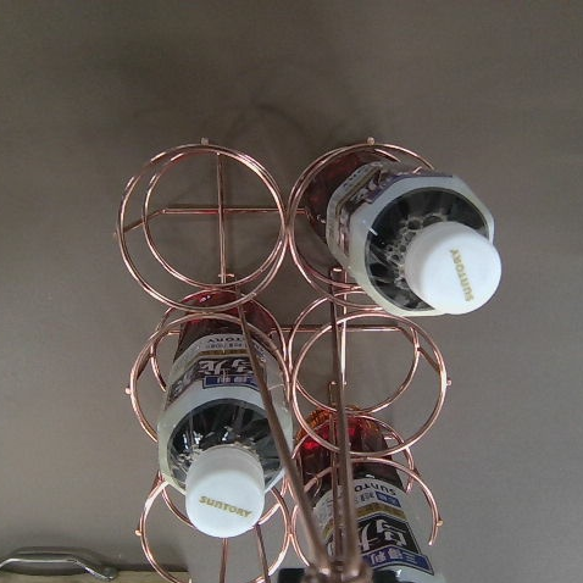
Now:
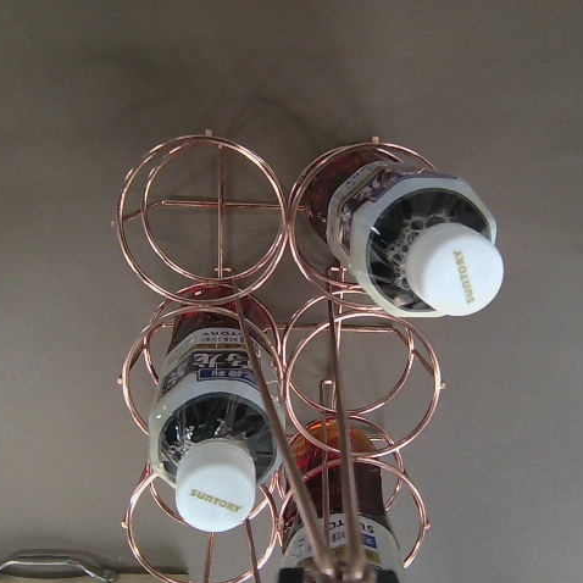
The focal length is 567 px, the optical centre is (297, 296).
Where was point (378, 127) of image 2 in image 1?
[377, 128]
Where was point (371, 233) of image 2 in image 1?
[369, 234]
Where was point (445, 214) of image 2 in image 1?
[442, 213]
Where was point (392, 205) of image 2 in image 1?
[388, 206]
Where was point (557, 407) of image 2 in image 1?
[557, 406]
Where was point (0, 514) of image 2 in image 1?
[1, 511]
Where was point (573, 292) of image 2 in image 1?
[573, 291]
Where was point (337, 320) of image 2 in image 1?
[340, 321]
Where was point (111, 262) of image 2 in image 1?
[112, 261]
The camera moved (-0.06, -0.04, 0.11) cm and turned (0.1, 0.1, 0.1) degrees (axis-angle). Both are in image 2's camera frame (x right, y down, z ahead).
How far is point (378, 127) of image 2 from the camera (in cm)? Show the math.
In image 1: (377, 128)
Lens distortion: small
Without the rotation = (377, 128) rotated by (-0.1, -0.1, -0.1) degrees = (376, 129)
Parallax in x = 376 - 378 = -2 px, too small to triangulate
Estimated depth ≈ 38.8 cm
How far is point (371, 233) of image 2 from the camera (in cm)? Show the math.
In image 1: (369, 234)
Lens distortion: small
Without the rotation = (369, 234) rotated by (-0.1, -0.1, -0.1) degrees = (368, 235)
Parallax in x = 368 - 371 = -3 px, too small to triangulate
Estimated depth ≈ 22.6 cm
